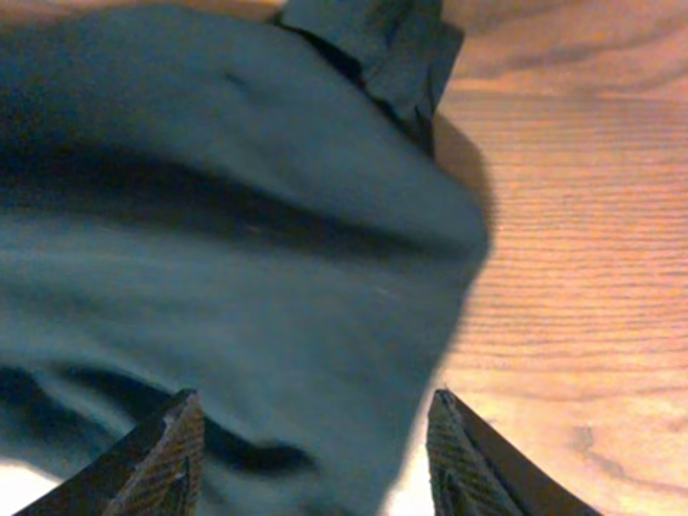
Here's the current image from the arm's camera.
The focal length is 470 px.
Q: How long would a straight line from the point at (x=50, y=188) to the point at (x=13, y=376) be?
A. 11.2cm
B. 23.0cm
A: A.
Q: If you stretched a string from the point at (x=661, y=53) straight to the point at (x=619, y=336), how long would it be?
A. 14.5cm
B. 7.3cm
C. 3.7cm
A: A.
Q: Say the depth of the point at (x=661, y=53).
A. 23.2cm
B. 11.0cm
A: A.
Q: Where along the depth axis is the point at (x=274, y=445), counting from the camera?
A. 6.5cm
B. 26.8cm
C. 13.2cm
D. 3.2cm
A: B.
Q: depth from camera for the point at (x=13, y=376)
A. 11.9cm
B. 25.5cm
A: B.
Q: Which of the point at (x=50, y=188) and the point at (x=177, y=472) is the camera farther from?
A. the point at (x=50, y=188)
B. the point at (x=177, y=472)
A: A.
